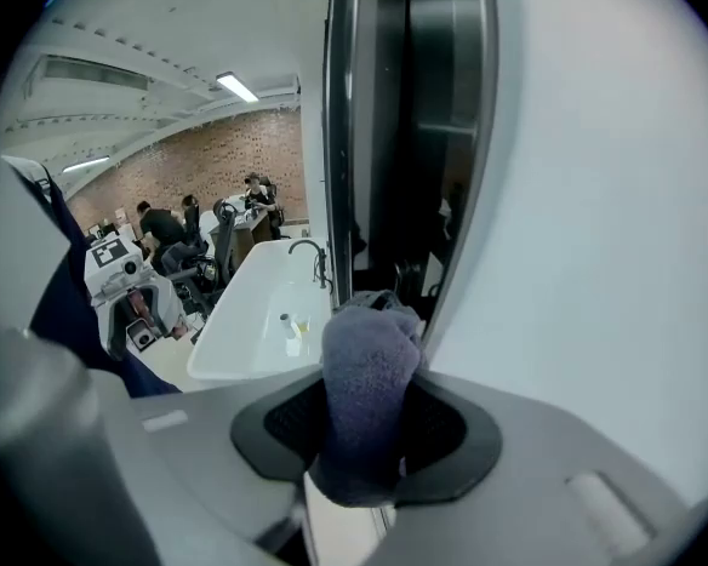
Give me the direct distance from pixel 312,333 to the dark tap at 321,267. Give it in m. 0.54 meters
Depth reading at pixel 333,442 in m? 0.08 meters
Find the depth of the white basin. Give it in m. 1.42 meters
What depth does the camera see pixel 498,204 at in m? 0.06 meters
